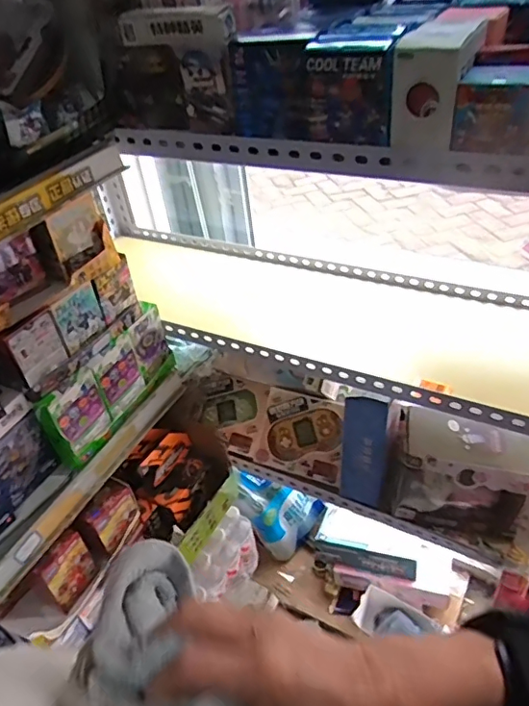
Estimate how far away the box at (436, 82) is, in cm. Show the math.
Edges: (436, 19), (436, 150)
Actual span ≈ 12.3 cm
Apparent span = 150 - 19 = 131 px
Focal length ≈ 540 px
Depth = focal length * actual span / apparent span = 540 * 12.3 / 131 = 50.7 cm
